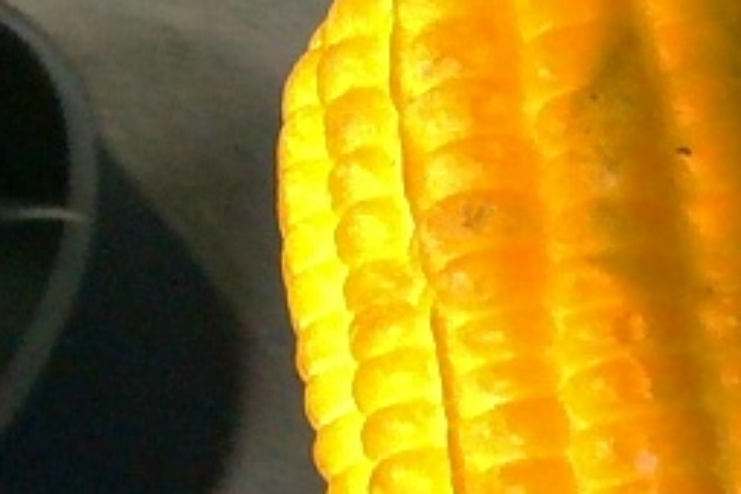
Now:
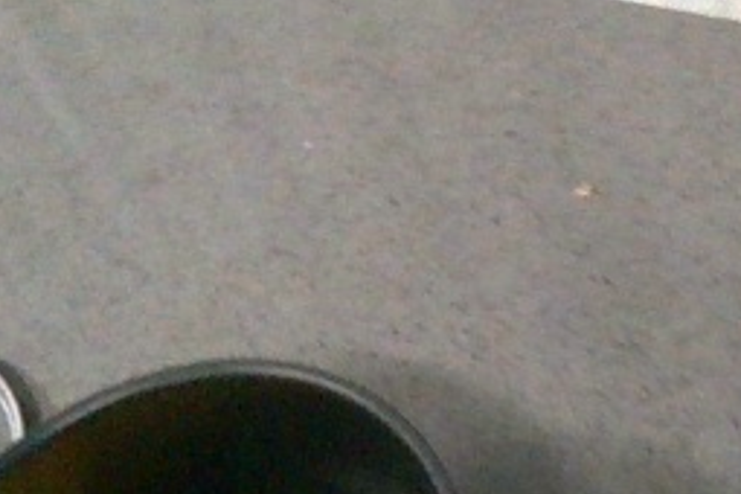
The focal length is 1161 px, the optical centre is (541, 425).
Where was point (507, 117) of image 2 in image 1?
out of view
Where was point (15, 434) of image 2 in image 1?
out of view
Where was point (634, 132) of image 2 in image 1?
out of view
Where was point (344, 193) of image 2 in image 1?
out of view
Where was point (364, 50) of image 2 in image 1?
out of view
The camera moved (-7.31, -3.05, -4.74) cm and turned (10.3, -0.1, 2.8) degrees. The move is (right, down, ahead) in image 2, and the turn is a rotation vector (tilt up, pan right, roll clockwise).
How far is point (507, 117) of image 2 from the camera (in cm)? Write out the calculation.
Same point in image 1: out of view, so can't triangulate
Depth by eye ≈ 51.6 cm
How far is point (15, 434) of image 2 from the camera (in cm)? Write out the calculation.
Same point in image 1: out of view, so can't triangulate
Depth by eye ≈ 45.2 cm
